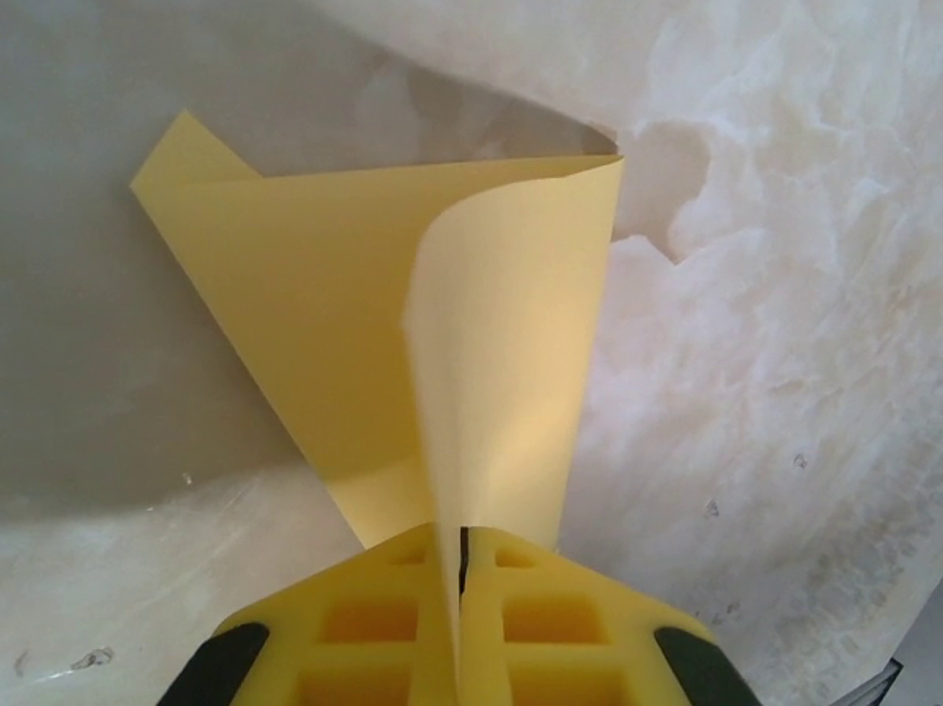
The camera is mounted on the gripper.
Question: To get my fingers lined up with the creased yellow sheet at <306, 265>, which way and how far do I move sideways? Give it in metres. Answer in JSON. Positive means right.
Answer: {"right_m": -0.022}

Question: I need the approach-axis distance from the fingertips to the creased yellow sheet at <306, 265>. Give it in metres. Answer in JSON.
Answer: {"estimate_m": 0.015}

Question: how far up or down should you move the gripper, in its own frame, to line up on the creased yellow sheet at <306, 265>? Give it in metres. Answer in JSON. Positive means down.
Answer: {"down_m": -0.041}

